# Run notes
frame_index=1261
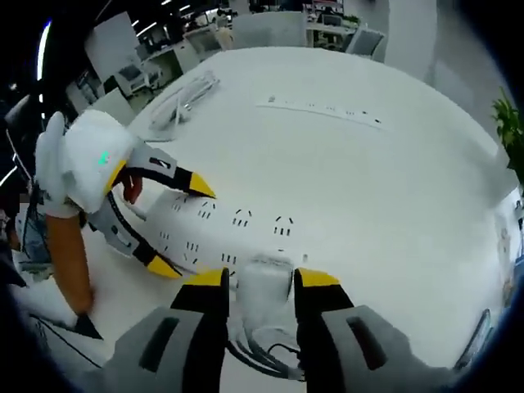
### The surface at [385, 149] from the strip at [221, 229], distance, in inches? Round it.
11 in

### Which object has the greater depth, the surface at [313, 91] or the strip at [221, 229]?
The surface at [313, 91]

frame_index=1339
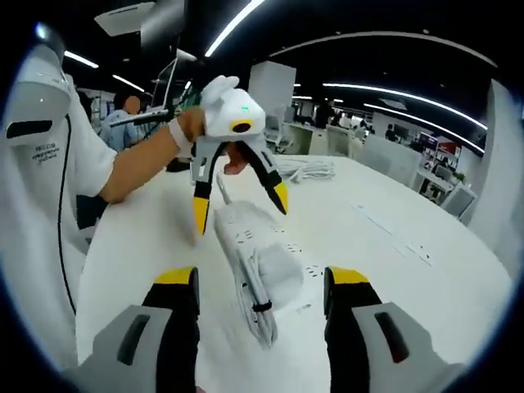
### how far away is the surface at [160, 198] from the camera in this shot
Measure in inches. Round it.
13 in

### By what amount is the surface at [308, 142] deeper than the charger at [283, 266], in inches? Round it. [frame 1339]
112 in

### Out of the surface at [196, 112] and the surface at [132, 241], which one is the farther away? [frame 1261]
The surface at [196, 112]

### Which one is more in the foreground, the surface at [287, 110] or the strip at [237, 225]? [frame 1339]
The strip at [237, 225]

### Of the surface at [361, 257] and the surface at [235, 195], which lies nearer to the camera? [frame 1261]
The surface at [361, 257]

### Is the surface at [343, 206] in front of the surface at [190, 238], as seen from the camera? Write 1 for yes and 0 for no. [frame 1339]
0

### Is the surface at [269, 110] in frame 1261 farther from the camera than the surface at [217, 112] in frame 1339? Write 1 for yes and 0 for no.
1

